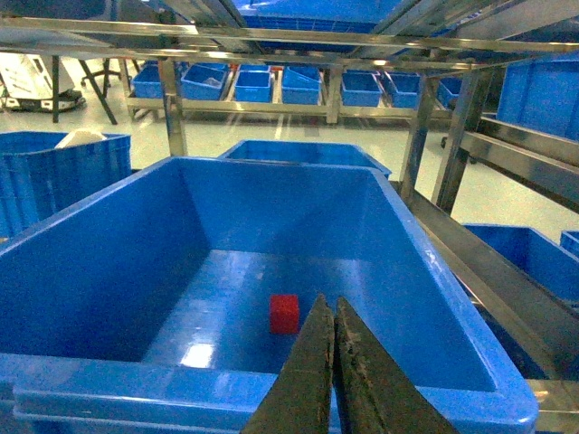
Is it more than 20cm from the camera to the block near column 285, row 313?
yes
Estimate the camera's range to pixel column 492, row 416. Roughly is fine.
Depth: 16cm.
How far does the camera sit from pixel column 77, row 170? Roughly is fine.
About 78cm from the camera.
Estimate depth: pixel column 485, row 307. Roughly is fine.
Roughly 59cm from the viewpoint.
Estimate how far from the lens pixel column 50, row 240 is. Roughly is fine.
Close to 32cm.
